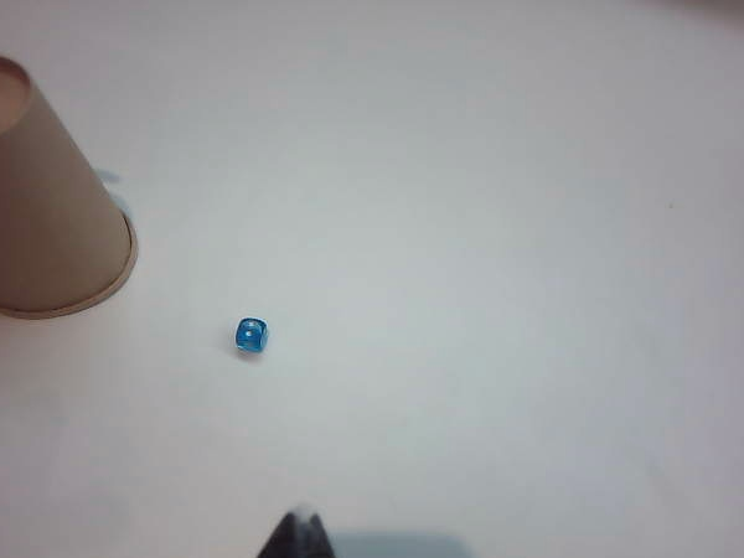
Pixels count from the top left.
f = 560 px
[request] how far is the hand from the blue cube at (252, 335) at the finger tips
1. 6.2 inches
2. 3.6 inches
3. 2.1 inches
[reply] 1
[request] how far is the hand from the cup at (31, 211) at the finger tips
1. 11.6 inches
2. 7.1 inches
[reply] 2
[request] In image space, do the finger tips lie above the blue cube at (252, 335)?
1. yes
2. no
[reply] 2
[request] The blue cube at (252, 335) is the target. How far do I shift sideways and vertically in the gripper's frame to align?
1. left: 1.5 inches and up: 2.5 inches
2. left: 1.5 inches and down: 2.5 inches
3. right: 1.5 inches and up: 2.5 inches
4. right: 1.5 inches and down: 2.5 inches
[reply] 2
